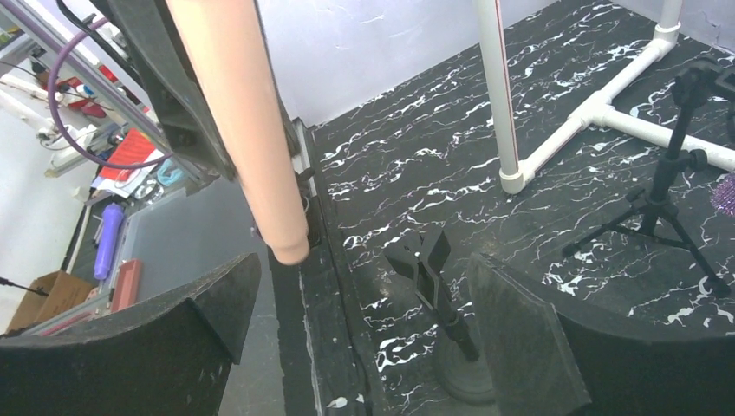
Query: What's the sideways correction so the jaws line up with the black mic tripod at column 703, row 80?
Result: Right: 26.4 cm.
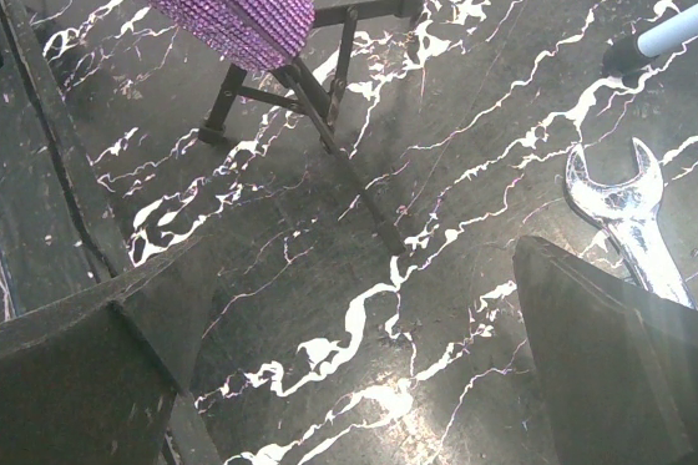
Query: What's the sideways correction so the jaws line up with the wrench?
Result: Right: 13.0 cm.
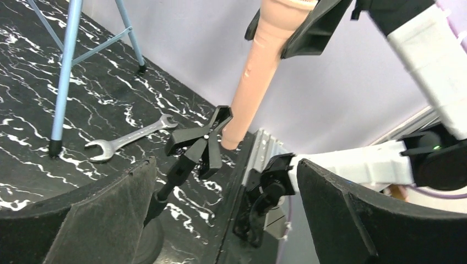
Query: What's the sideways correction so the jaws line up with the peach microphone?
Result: Right: 4.8 cm.
